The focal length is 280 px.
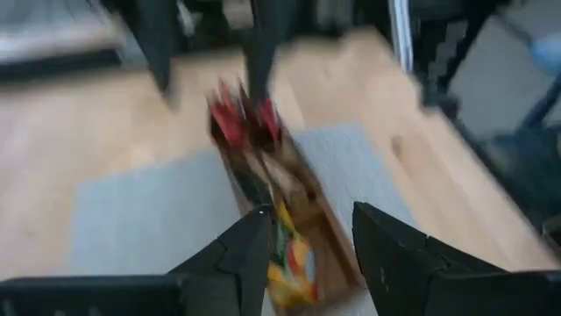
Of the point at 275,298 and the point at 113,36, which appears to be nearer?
the point at 275,298

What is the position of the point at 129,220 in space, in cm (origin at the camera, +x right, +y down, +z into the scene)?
(-16.4, 6.4, 30.1)

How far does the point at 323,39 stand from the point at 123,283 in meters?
0.509

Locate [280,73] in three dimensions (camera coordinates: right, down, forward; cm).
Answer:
(-0.3, -13.4, 43.6)

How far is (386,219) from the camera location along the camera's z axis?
0.086 metres

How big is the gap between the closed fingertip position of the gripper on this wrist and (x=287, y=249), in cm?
11.0

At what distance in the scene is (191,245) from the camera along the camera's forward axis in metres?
0.284

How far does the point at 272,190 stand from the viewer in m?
0.235

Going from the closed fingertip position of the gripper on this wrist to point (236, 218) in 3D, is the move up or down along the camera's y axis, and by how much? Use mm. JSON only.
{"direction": "down", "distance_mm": 41}

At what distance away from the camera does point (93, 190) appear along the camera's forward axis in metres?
0.324

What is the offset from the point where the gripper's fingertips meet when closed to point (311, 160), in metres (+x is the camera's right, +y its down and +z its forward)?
(0.024, -0.020, 0.231)

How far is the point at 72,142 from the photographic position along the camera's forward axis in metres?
0.367

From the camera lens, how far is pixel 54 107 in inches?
15.96

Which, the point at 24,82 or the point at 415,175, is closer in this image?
the point at 415,175

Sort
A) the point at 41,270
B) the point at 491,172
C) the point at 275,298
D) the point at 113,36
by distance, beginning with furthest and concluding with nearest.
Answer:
1. the point at 113,36
2. the point at 491,172
3. the point at 41,270
4. the point at 275,298

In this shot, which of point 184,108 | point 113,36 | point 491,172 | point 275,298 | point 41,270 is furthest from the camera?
point 113,36

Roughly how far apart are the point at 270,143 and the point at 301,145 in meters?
0.105

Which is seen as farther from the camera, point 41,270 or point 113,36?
point 113,36

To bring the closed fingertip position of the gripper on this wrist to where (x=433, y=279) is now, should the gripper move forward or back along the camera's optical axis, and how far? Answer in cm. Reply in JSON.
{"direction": "back", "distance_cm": 5.3}

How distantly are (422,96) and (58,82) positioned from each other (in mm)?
548

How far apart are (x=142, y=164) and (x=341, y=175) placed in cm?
23.9

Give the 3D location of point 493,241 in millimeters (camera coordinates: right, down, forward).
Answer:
(207, 80, 277)

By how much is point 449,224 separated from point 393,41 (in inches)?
12.50

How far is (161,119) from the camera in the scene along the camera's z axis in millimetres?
387

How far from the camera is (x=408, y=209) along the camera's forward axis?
30.0 centimetres

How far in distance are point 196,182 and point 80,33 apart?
0.394 m

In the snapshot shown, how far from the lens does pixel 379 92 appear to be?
0.406 metres
